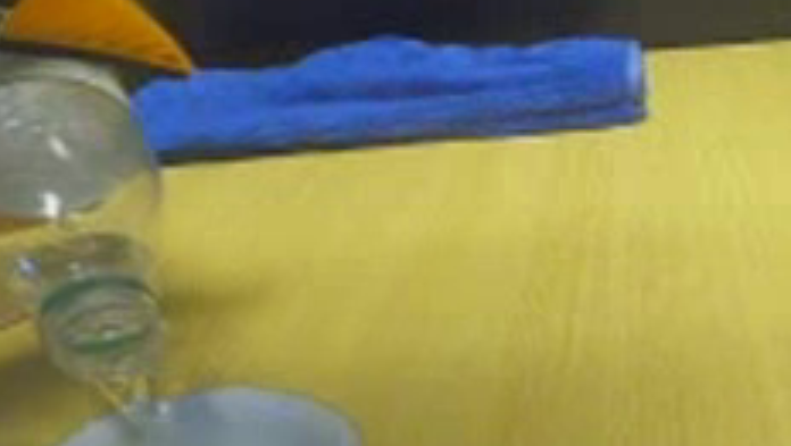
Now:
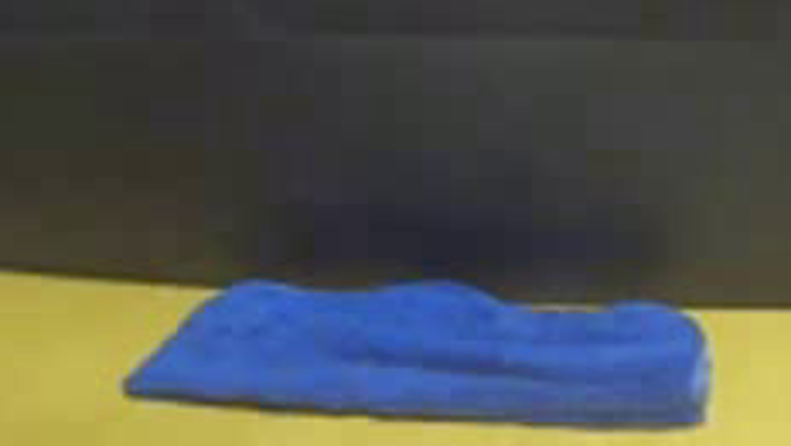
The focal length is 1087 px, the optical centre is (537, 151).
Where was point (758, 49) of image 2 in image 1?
out of view
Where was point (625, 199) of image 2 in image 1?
out of view
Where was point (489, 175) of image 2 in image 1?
out of view
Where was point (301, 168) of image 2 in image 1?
out of view
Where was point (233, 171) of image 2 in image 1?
out of view
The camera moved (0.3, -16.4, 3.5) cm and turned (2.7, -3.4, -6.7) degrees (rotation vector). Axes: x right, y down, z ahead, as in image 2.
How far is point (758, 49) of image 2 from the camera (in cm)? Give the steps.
Match in image 1: out of view, so can't triangulate
Estimated depth ≈ 63.3 cm
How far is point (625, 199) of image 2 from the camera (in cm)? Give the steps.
Match in image 1: out of view, so can't triangulate
Estimated depth ≈ 68.6 cm
